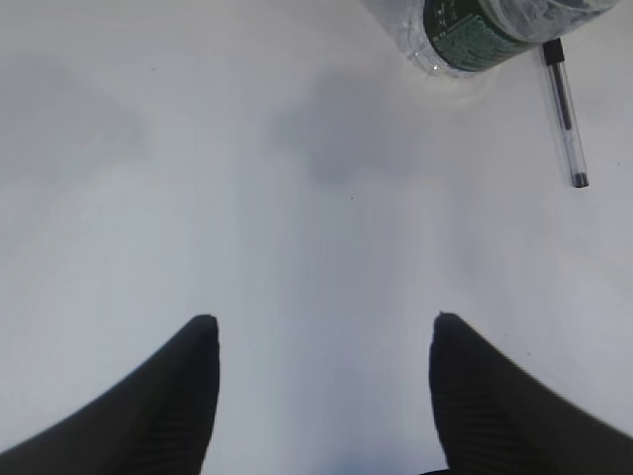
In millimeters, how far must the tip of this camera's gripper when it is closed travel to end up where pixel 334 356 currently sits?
192

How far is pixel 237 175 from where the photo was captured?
0.288 m

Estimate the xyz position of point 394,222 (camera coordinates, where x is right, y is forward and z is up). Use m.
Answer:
(0.050, 0.311, 0.000)

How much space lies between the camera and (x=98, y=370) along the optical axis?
0.276 meters

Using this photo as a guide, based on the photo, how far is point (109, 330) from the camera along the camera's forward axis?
0.905 feet

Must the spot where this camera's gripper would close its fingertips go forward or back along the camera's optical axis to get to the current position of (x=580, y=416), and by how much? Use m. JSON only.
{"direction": "back", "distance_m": 0.043}

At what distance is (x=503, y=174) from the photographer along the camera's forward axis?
0.327 metres

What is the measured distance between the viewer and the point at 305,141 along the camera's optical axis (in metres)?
0.296

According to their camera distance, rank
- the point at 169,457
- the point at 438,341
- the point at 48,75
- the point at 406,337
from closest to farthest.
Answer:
the point at 169,457
the point at 438,341
the point at 48,75
the point at 406,337

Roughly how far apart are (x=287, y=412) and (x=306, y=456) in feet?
0.102

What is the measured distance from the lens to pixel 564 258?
0.339 m

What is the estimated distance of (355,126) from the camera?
302 mm

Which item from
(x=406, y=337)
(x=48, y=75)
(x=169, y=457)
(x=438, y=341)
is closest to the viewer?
(x=169, y=457)

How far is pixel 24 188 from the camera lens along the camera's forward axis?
264mm

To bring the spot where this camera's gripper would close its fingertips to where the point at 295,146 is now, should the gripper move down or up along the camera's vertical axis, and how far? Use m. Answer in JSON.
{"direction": "up", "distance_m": 0.081}

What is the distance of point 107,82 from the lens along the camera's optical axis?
0.271 metres

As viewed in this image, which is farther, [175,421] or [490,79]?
[490,79]

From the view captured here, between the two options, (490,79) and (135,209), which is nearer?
(135,209)

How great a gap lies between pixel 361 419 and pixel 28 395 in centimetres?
19.3

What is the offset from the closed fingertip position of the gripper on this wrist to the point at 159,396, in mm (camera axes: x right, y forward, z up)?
(-29, -38, 6)

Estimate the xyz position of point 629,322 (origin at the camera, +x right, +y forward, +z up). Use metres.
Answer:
(0.225, 0.354, -0.072)

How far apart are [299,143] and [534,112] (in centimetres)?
16.3

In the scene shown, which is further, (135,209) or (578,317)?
(578,317)

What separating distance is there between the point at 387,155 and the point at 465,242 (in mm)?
79

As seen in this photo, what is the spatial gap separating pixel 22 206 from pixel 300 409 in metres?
0.197

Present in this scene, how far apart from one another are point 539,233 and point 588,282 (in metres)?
0.053

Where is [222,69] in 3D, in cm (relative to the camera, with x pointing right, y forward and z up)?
(-5.5, 28.4, 8.8)
